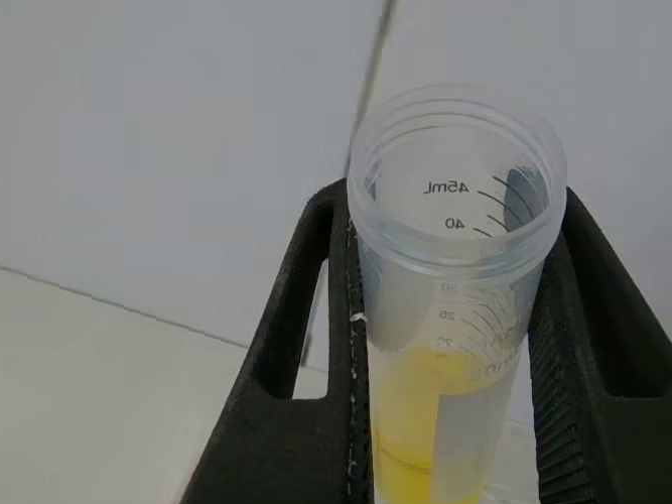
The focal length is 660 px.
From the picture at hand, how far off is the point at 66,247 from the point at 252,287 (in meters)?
0.14

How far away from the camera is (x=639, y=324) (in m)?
0.09

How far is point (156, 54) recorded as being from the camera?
363 mm

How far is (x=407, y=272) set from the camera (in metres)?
0.10

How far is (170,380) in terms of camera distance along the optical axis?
1.571 ft

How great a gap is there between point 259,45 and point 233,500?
11.94 inches

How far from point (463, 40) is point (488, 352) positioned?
23.7 cm

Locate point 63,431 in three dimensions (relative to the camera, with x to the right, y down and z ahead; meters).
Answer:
(-0.174, 0.115, 0.439)

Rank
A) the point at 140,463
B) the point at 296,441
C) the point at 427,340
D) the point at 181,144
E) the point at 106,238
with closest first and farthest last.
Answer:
the point at 296,441
the point at 427,340
the point at 181,144
the point at 140,463
the point at 106,238

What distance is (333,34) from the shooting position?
0.33 m

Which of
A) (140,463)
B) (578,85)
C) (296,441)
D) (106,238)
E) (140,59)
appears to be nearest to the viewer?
(296,441)

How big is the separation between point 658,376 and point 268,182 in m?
0.33

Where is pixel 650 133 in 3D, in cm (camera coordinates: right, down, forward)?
(15.8, -5.9, 31.6)

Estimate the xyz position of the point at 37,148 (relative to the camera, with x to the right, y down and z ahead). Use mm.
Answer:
(-191, -67, 433)

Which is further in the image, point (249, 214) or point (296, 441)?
point (249, 214)

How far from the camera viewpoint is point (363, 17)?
1.043ft

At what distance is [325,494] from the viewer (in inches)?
2.85

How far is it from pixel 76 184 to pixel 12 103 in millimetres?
63

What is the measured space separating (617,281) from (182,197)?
362mm

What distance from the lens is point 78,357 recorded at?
1.576 feet

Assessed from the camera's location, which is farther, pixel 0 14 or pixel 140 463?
pixel 140 463

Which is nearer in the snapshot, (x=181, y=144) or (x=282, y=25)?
(x=282, y=25)

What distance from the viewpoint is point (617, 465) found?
0.07 metres
